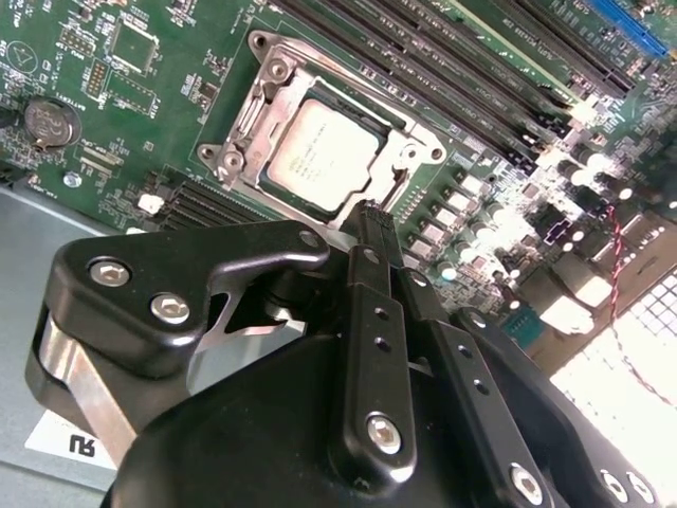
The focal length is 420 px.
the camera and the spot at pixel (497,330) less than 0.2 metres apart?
Yep

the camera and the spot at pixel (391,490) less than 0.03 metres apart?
Nope

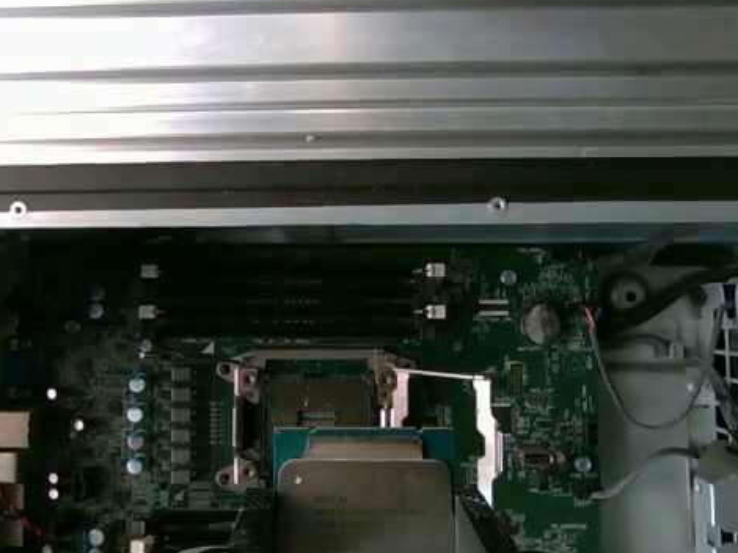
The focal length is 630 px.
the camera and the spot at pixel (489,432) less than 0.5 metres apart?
Yep

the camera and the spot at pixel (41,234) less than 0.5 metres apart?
Yep

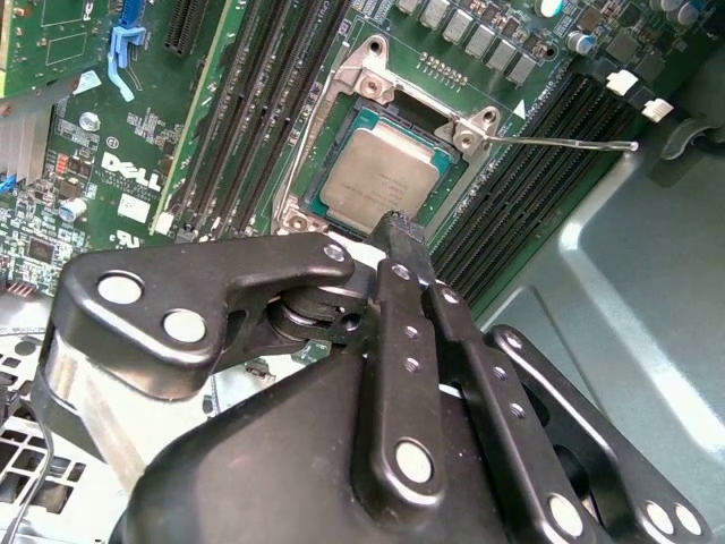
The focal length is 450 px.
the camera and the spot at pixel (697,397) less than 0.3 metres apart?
Yep

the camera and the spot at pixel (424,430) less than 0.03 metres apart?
Nope

